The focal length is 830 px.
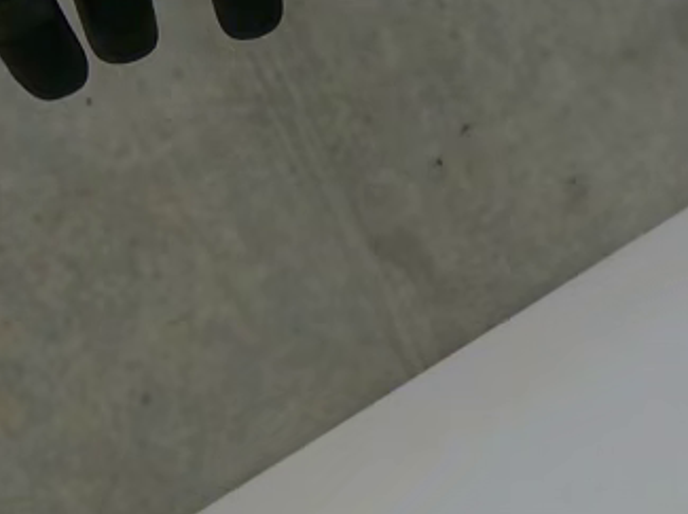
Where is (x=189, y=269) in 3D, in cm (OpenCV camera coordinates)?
(-12.1, 1.1, 65.8)

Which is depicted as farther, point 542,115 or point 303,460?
point 542,115

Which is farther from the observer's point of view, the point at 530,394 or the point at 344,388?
the point at 344,388

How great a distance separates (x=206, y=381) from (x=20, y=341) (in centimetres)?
14.2

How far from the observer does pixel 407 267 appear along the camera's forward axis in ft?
2.342

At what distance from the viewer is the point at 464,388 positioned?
624 millimetres

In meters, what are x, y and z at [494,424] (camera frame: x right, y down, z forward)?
(0.099, 0.110, 0.538)

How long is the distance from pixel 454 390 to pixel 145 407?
24.0cm

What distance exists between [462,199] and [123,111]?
0.291 meters

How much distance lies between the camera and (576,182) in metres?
0.764

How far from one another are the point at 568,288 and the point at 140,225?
37.1 centimetres

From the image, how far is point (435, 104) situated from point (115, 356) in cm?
33.7

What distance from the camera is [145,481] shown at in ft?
2.126

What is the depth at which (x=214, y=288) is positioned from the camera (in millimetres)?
664

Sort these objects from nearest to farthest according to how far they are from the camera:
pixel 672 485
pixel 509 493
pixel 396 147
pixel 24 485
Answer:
pixel 672 485, pixel 509 493, pixel 24 485, pixel 396 147

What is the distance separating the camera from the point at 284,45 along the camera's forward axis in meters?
0.679

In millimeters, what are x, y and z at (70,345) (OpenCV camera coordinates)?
(-206, 68, 631)

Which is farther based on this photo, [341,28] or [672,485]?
[341,28]

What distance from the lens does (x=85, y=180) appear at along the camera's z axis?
24.94 inches

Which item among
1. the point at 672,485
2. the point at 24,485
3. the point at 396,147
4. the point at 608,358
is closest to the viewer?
the point at 672,485

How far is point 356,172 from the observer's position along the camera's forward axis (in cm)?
69.9

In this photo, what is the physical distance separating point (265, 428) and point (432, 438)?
0.168 m

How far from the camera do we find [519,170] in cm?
74.6
